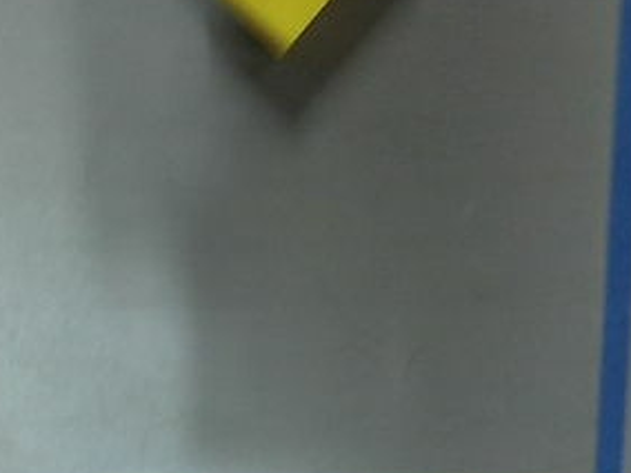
Input: What's the depth of the spot at [461, 345] in this frame? Round it.
Output: 37cm.
Input: Distance from the spot at [616, 192] to the spot at [521, 278]? Round it.
Output: 4cm.
Input: Can you measure the spot at [334, 132] to the spot at [281, 411]? Round it.
Output: 10cm.
Input: what depth is the spot at [9, 187] at
Round it.
Output: 34cm.
Input: Measure how far the spot at [461, 345] and the spot at [85, 56] are from each other. Round it.
Output: 16cm.
Input: please estimate depth for the spot at [281, 411]
Round it.
Output: 36cm.
Input: the camera and the spot at [334, 132] less than 15cm apart? (yes/no)
Output: No.
Input: Give the depth of the spot at [521, 278] relative to the camera. Round it.
Output: 37cm.
